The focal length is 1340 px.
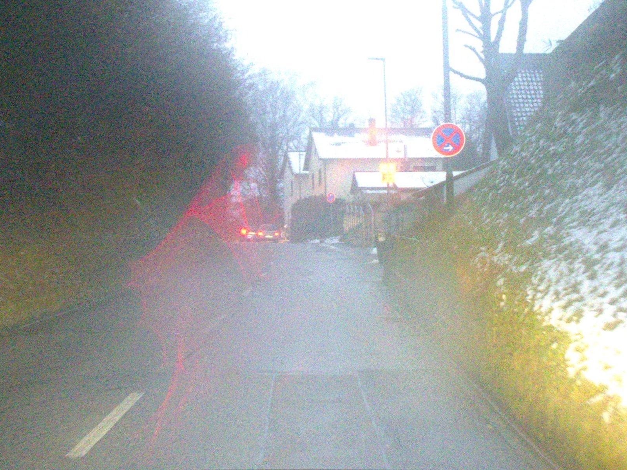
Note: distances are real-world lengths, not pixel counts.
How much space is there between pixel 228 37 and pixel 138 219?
10.3 m

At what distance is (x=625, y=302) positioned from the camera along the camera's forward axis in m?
8.67

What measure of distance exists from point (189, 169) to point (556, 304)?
165ft

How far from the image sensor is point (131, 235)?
34168 mm

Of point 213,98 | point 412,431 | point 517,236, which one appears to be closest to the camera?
point 412,431

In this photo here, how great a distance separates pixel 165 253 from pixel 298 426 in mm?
29119

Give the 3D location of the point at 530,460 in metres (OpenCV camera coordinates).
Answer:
(1.39, 1.44, 8.65)

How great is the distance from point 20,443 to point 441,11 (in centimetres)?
1564

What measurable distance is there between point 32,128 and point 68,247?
9.81 ft

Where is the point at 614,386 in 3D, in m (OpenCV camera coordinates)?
(1.72, 0.86, 7.70)

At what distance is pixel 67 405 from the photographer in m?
11.1

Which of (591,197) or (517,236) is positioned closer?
(591,197)

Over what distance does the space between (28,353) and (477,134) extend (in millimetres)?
10187

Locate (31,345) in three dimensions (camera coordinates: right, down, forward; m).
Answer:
(-3.57, 1.39, 16.99)

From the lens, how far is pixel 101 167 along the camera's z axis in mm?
34974

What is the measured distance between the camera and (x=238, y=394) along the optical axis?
11546 millimetres

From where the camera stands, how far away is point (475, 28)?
76.7 feet

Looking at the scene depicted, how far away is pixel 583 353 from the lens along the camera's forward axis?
339 inches

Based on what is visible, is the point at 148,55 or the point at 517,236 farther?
the point at 148,55

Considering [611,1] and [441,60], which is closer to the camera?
[611,1]

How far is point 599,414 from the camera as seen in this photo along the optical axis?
24.9 ft

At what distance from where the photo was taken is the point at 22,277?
21.1 meters

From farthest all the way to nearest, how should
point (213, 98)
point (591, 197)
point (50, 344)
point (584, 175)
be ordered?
point (213, 98), point (50, 344), point (584, 175), point (591, 197)
